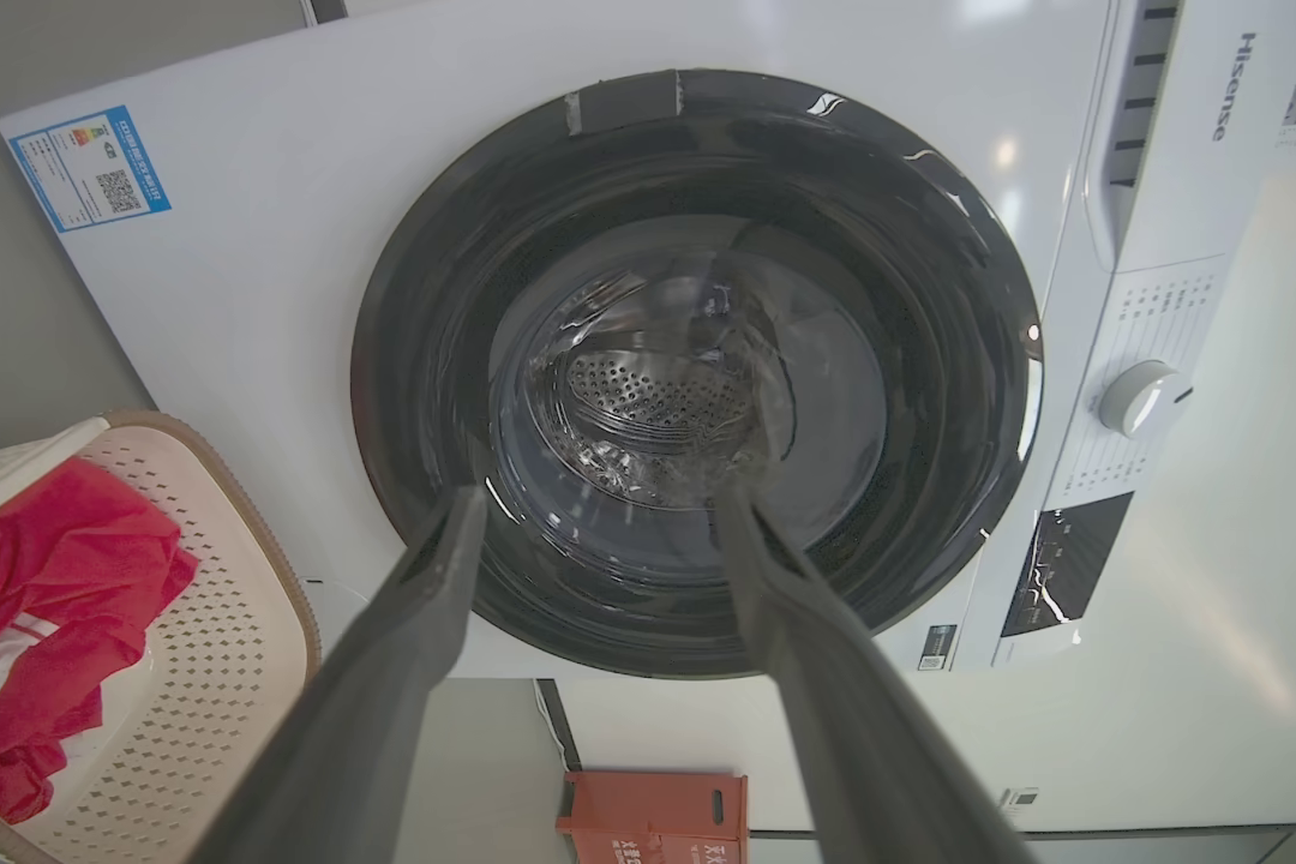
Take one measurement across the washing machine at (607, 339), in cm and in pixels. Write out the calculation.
Real span ≈ 81.0 cm
Edges: (118, 339), (1200, 339)
Apparent span = 1200 − 118 = 1082 px
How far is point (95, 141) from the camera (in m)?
0.371
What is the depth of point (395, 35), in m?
0.324
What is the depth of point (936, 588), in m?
0.467
